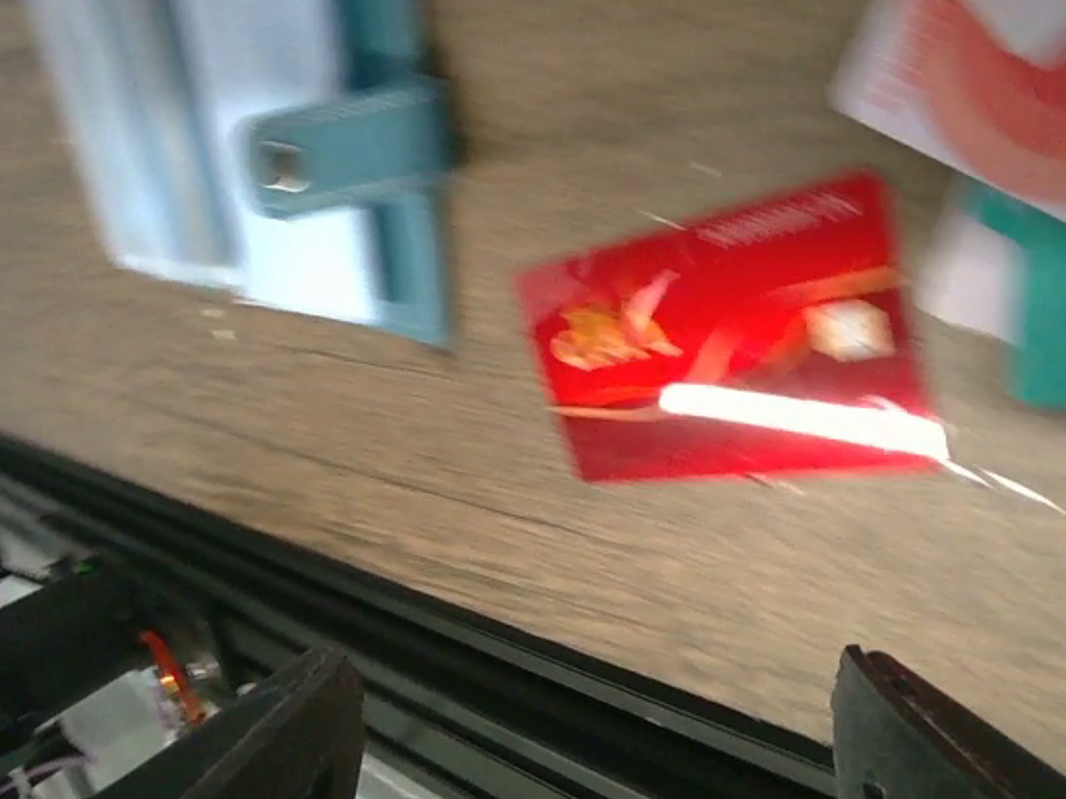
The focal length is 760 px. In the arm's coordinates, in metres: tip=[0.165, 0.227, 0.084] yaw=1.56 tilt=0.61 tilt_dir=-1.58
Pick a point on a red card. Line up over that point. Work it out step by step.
Red card: at (734, 345)
Going straight down, the gripper lands at: (813, 466)
Offset right in the image: about -0.018 m
Offset up in the image: about 0.022 m
Image right, in the arm's axes = (cos(yaw), sin(yaw)) = (cos(1.56), sin(1.56)) = (0.011, 1.000)
Image up, in the arm's axes = (-sin(yaw), cos(yaw)) = (-1.000, 0.011)
Move = offset right * image right + offset up * image up = -0.018 * (0.011, 1.000) + 0.022 * (-1.000, 0.011) = (-0.022, -0.018) m
New position = tip + move = (0.165, 0.227) + (-0.022, -0.018) = (0.143, 0.209) m
Distance to move = sqrt((-0.022)^2 + (-0.018)^2) = 0.028 m
Lined up already (within 0.02 m)? 0.028 >= 0.02, so no
